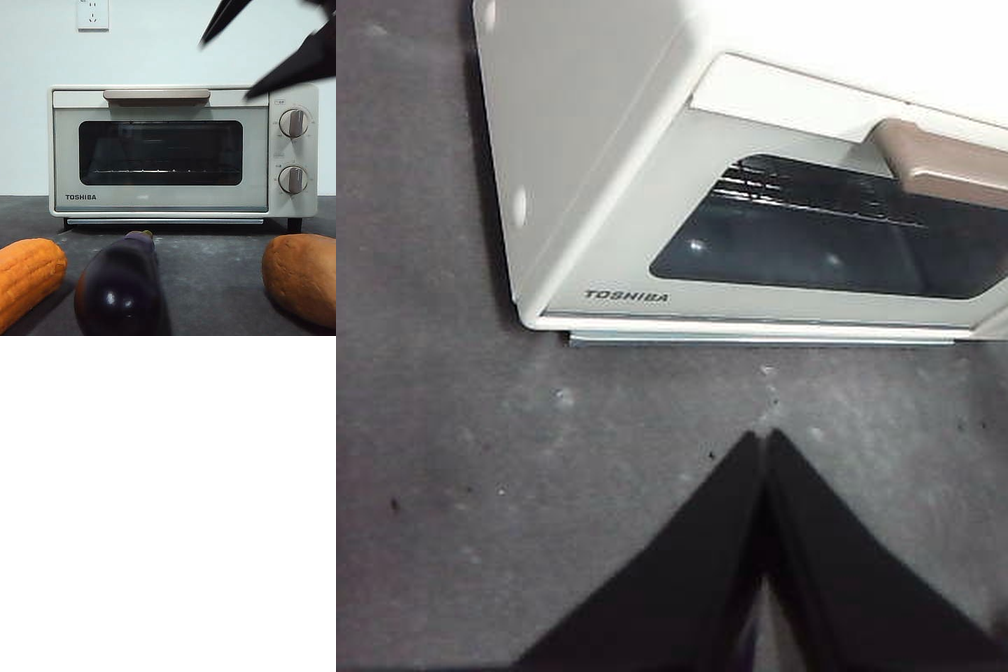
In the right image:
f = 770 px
Relative to the gripper's fingertips, the oven near (855, 113) is positioned 0.031m to the right, 0.027m up and 0.168m forward.
